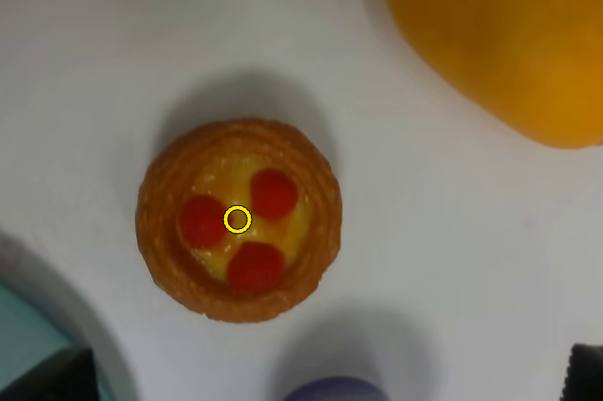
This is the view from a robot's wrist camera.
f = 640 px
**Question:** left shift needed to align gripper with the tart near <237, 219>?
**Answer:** yes

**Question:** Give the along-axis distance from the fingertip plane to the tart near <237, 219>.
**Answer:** 10.3 cm

